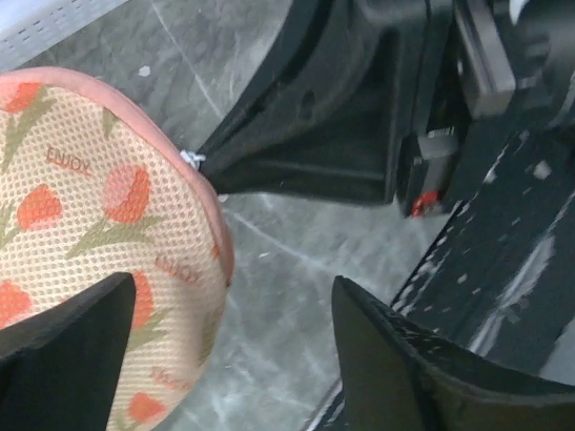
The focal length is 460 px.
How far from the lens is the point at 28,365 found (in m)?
0.07

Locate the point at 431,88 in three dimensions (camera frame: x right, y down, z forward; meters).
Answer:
(0.034, -0.030, 0.113)

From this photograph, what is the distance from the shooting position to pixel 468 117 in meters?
0.12

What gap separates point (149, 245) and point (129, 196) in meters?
0.02

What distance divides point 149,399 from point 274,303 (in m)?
0.12

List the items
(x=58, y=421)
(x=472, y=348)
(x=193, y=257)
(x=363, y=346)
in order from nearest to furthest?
1. (x=58, y=421)
2. (x=363, y=346)
3. (x=193, y=257)
4. (x=472, y=348)

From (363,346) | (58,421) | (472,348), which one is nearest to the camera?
(58,421)

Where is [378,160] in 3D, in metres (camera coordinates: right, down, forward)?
(0.031, -0.019, 0.158)

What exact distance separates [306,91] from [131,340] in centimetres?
12.3

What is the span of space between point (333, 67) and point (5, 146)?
0.477 ft

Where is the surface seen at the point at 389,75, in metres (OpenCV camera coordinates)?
(0.024, -0.033, 0.109)

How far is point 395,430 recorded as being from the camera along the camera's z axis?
8.2 centimetres

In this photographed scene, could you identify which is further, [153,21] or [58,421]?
[153,21]

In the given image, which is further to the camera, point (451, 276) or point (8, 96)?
point (451, 276)

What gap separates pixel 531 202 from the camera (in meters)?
0.34

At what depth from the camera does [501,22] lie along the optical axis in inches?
3.61

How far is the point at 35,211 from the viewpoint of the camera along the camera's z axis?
7.09 inches

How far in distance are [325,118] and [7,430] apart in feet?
0.33

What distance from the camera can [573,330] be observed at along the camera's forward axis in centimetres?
33.5

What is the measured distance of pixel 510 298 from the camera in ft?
1.07

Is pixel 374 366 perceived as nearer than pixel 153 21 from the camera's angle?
Yes

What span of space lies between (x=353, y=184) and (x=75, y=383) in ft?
0.39

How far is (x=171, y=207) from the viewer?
0.567 feet
